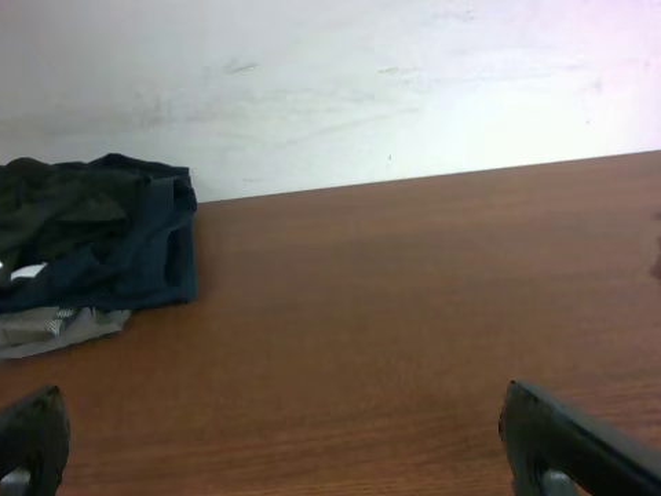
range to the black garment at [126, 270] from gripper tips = 33 cm
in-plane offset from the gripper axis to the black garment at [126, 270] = left: 14 cm; down: 12 cm
